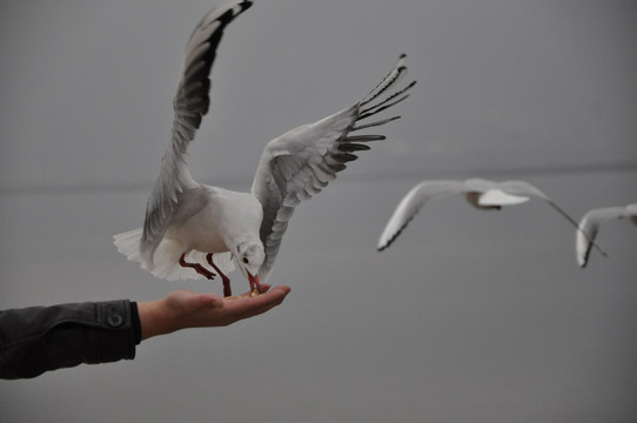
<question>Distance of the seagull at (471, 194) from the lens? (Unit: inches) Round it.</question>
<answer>170</answer>
